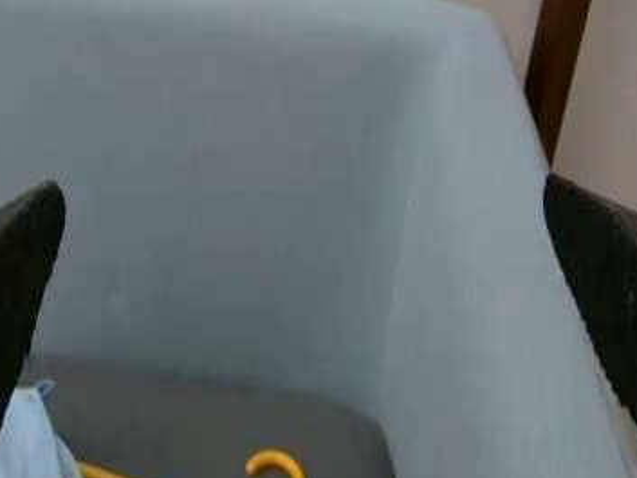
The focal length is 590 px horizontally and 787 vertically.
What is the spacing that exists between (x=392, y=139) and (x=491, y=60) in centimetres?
12.4

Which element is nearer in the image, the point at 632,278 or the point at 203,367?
the point at 632,278

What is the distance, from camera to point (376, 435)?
69.6 centimetres

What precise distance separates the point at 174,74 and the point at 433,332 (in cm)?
34.4

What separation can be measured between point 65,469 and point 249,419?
21.1 cm

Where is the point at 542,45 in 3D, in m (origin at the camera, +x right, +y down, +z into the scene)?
(0.254, -0.167, 0.689)

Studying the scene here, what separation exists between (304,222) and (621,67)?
1.527ft

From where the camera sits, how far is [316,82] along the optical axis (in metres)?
0.643

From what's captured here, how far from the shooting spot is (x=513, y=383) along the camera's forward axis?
44.4 cm

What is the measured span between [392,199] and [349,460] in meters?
0.221

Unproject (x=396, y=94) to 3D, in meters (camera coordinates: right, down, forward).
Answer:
(0.084, -0.120, 0.652)

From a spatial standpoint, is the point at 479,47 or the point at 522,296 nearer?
the point at 522,296

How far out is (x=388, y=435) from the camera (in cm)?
68.3

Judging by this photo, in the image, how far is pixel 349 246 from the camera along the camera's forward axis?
2.293 ft

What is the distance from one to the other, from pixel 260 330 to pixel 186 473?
18.5 cm

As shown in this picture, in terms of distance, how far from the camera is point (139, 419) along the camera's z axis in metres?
0.636

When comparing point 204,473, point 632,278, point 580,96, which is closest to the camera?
point 632,278

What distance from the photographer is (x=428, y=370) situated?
1.884 ft

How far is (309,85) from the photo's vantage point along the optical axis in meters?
0.644

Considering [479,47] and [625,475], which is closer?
[625,475]

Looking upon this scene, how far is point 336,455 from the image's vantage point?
2.111 ft

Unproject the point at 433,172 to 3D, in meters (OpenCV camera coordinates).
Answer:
(0.116, -0.052, 0.607)

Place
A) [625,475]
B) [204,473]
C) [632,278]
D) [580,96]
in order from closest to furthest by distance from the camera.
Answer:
[632,278] → [625,475] → [204,473] → [580,96]
